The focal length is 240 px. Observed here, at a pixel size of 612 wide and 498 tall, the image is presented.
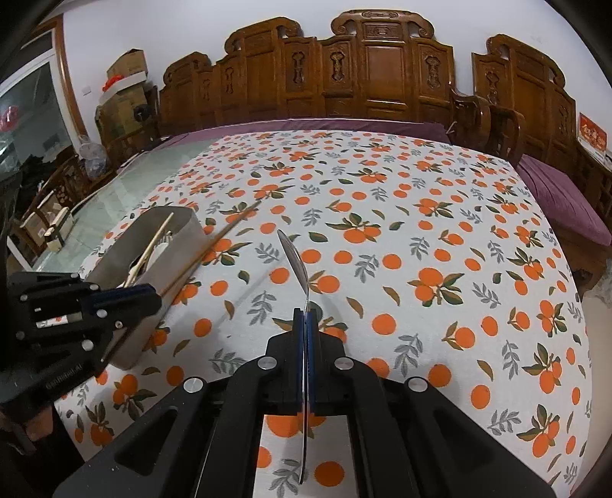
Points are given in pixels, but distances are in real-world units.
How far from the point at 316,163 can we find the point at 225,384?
41.2cm

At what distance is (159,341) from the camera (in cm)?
20.2

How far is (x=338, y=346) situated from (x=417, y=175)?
1.195ft

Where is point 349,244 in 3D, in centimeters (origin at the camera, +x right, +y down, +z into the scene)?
(5.1, -1.6, 26.2)

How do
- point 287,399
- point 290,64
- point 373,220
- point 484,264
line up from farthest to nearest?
1. point 290,64
2. point 373,220
3. point 484,264
4. point 287,399

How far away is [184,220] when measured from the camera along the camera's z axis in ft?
0.93

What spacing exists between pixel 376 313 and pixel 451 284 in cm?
8.9

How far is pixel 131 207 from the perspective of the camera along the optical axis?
1.496ft

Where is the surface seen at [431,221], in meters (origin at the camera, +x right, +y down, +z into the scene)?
(0.164, -0.048, 0.272)

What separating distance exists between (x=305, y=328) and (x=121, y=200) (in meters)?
0.69

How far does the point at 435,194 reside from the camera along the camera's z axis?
12.26 inches

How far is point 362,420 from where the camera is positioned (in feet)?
0.17

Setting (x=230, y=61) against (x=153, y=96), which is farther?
(x=153, y=96)

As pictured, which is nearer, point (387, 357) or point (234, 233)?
point (387, 357)

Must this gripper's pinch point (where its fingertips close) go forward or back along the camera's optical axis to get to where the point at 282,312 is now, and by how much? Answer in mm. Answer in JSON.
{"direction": "forward", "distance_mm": 84}

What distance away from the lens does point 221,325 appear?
21.1 cm

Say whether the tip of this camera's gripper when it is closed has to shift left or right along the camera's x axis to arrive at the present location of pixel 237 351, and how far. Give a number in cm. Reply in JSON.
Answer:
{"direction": "left", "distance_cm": 6.0}

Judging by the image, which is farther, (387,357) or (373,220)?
(373,220)

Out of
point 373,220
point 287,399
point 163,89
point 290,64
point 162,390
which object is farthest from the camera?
point 163,89

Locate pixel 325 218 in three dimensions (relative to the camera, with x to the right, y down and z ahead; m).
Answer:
(0.027, -0.051, 0.298)

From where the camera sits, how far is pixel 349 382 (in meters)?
0.07

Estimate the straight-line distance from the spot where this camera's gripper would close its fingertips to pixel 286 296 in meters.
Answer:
0.10

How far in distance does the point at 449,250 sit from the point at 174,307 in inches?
12.51

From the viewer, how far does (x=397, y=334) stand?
0.599ft

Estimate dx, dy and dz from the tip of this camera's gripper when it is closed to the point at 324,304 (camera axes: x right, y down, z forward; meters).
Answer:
(0.018, 0.006, 0.084)

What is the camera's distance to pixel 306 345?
0.10m

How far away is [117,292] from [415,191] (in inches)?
14.90
